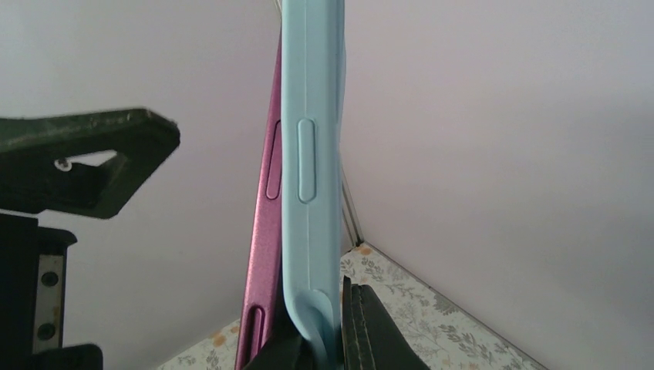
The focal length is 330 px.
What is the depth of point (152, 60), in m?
0.615
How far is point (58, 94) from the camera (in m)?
0.567
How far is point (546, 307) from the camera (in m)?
0.446
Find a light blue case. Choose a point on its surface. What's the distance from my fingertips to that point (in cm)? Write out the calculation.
Where the fingertips would meet: pixel (335, 305), depth ≈ 9.5 cm
Light blue case: pixel (309, 155), depth ≈ 7.0 cm
Ahead = object depth - fingertip depth = 7.0 - 9.5 = -2.5 cm
Right of the fingertips ≈ -0.6 cm
Down from the fingertips ≈ -4.1 cm
Total distance = √(ahead² + right² + down²) = √((-2.5)² + (-0.6)² + (-4.1)²) = 4.8 cm
